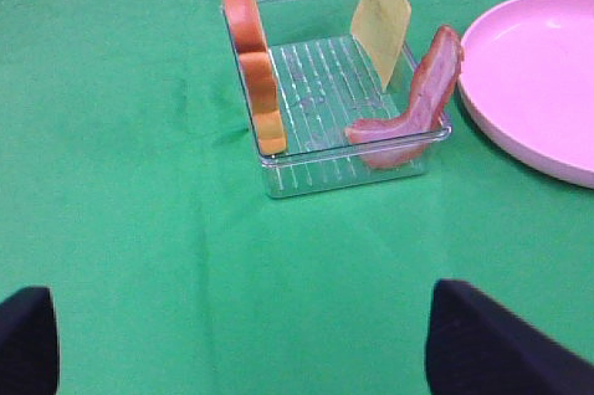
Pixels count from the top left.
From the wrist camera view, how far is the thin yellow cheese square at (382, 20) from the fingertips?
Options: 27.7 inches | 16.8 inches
16.8 inches
